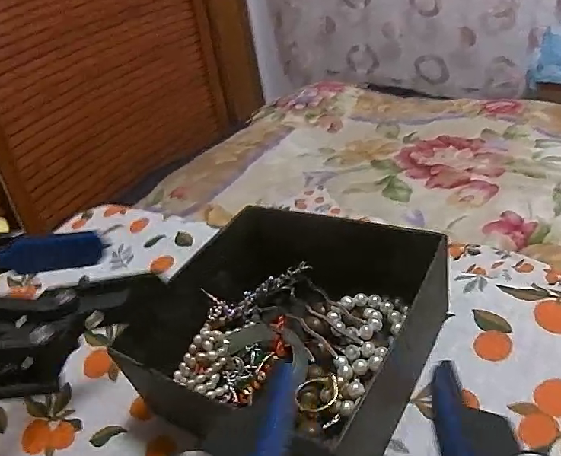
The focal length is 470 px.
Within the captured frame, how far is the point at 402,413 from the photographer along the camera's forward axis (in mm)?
205

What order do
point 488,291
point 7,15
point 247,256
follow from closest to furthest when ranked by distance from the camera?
point 488,291 → point 247,256 → point 7,15

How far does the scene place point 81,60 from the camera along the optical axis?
0.957 m

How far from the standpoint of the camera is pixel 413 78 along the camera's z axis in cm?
201.5

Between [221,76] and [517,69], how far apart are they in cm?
125.0

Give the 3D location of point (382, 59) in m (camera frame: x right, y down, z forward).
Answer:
(0.449, -0.787, 2.044)

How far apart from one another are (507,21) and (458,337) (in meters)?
1.885

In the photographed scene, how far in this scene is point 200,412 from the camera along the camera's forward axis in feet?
0.626

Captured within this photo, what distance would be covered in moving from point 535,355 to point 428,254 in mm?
79

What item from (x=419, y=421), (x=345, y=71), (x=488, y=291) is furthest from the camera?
(x=345, y=71)

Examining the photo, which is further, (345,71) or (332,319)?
(345,71)

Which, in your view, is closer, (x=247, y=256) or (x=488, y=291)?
(x=488, y=291)

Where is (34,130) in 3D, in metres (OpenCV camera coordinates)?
(-0.529, -0.209, 0.885)

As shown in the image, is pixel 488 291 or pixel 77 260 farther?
pixel 488 291

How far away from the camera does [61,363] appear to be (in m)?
0.131

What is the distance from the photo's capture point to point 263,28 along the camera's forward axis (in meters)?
2.221

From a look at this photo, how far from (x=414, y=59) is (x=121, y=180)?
144.7 centimetres

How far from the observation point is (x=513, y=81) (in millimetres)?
1778

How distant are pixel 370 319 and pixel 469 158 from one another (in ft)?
2.920

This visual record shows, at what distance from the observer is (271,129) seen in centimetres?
125.8

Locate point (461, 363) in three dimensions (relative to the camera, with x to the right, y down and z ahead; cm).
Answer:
(9.3, 7.0, 22.3)

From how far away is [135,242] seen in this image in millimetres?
405

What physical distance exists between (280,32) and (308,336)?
2.250m
